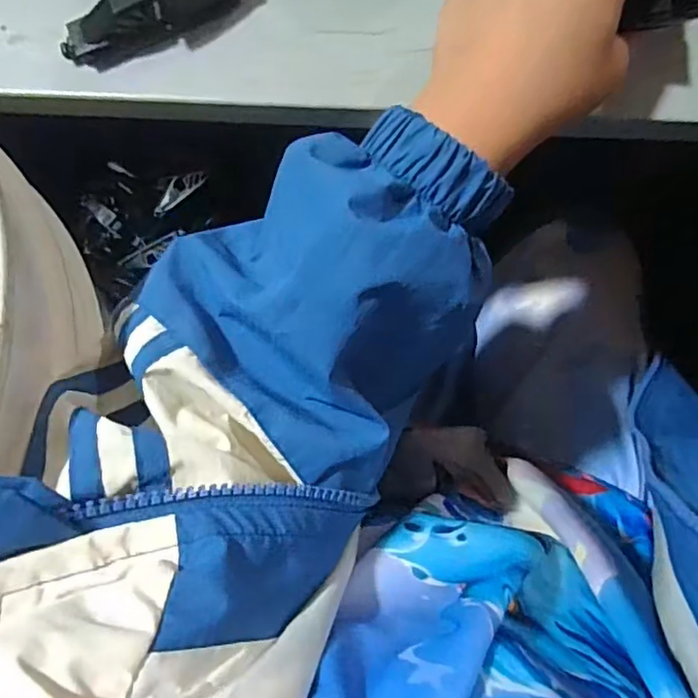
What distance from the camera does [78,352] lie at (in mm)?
207

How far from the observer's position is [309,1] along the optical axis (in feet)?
0.82

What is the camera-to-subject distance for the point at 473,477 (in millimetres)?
334

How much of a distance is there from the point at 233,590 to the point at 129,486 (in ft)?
0.14

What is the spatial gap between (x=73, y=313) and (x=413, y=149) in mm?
131

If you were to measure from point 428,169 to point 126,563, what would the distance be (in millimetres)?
147

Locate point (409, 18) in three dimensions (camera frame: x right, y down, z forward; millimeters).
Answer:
(24, -132, 246)

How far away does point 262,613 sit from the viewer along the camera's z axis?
156mm

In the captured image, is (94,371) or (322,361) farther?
(94,371)

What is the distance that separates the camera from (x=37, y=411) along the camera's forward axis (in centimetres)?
18.4

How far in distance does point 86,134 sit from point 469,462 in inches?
21.07

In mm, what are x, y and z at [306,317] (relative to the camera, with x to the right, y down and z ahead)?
(-13, -9, 182)

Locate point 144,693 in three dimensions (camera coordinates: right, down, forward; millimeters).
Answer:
(-45, 76, 129)

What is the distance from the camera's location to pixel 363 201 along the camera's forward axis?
0.596ft

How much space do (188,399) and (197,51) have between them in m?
0.15

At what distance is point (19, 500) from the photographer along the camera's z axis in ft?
0.45

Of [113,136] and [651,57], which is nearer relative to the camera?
[651,57]

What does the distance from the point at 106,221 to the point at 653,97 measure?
57.2cm

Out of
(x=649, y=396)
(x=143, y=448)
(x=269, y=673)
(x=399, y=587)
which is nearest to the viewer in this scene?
(x=269, y=673)

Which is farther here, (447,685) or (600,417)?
(600,417)

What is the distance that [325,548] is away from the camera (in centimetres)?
18.7

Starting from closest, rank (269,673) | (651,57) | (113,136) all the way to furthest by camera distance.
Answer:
(269,673) → (651,57) → (113,136)

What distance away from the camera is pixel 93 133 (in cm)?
62.7
